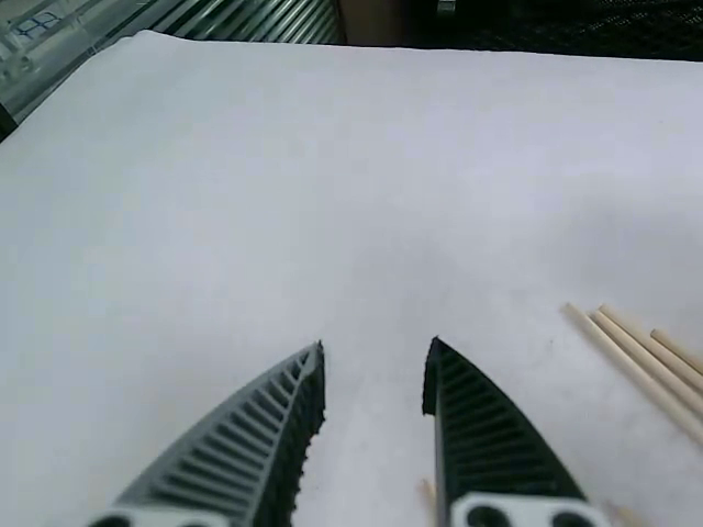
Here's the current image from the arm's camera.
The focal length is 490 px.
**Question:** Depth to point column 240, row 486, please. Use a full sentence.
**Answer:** The camera is separated from point column 240, row 486 by 8.3 centimeters.

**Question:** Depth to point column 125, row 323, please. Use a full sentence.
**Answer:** The camera is separated from point column 125, row 323 by 30.0 centimeters.

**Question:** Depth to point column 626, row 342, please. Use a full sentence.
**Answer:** The camera is separated from point column 626, row 342 by 24.2 centimeters.

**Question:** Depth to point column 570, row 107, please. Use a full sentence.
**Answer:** The camera is separated from point column 570, row 107 by 37.0 centimeters.

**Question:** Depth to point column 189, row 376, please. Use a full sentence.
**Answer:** The camera is separated from point column 189, row 376 by 27.0 centimeters.

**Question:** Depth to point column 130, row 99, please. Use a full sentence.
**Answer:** The camera is separated from point column 130, row 99 by 47.5 centimeters.

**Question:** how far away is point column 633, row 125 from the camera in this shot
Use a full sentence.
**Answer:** The estimated depth of point column 633, row 125 from the camera is 34.5 centimeters.

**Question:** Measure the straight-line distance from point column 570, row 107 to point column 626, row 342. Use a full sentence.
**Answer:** The vector from point column 570, row 107 to point column 626, row 342 has a length of 20.3 centimeters.

